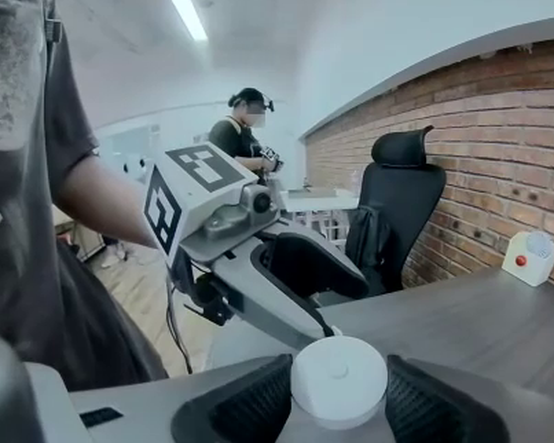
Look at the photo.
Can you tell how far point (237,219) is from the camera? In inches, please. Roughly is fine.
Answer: 7 in
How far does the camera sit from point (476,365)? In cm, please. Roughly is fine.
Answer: 16 cm
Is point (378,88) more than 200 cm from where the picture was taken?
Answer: nope
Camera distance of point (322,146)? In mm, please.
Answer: 2557 mm
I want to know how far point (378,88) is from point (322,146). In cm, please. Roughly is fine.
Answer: 159 cm
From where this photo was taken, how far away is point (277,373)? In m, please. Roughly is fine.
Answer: 0.08 m
